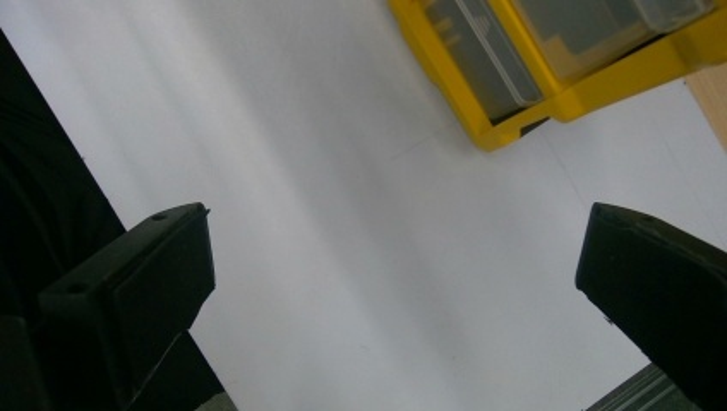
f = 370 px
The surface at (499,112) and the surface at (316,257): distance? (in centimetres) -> 18.3
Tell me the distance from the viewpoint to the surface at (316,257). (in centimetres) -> 30.8
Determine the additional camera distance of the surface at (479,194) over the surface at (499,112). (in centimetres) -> 4.6
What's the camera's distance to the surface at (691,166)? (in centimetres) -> 34.6
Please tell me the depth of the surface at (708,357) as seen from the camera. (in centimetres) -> 6.3
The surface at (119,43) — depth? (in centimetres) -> 29.5
